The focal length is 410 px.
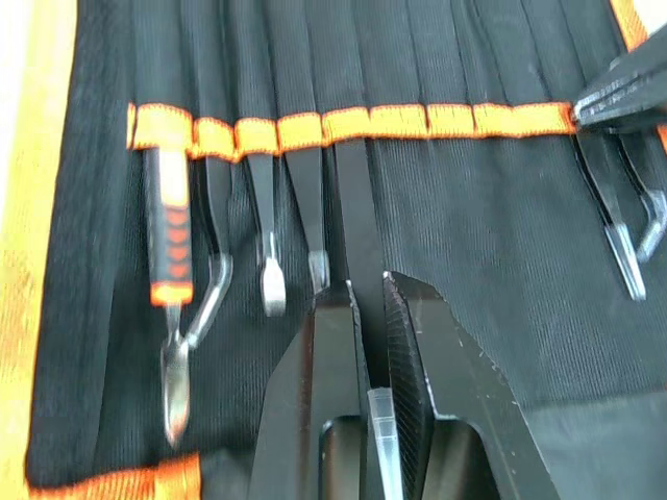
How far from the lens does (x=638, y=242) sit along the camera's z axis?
0.430 feet

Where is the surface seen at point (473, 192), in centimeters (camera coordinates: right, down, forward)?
(4.4, -1.8, 13.0)

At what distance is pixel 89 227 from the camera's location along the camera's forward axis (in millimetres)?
103

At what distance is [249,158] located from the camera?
0.399 feet

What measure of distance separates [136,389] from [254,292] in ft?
0.123

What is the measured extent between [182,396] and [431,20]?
0.142 metres

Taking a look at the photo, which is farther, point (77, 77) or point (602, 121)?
point (602, 121)

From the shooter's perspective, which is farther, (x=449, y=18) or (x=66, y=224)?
(x=449, y=18)

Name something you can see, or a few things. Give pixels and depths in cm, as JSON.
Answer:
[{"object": "tweezer", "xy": [353, 224], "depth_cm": 11.8}]

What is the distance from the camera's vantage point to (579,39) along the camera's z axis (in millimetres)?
148

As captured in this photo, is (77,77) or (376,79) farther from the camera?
(376,79)

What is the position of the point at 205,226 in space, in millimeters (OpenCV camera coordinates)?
(-36, -6, 116)

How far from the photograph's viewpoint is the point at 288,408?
6.0 cm

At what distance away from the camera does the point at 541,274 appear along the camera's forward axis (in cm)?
12.5

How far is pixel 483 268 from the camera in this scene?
4.88 inches

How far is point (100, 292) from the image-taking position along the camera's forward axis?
0.099 metres

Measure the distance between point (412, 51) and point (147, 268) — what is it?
10.8 cm

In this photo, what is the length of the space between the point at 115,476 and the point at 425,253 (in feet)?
0.314
